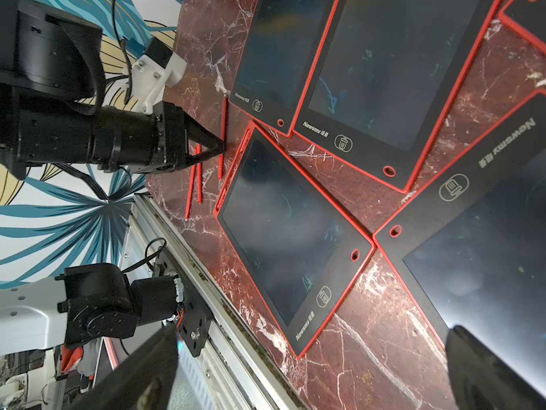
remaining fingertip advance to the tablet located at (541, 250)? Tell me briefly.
Around 6.2 centimetres forward.
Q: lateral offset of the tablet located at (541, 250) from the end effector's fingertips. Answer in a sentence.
It comes to 13.3 centimetres right.
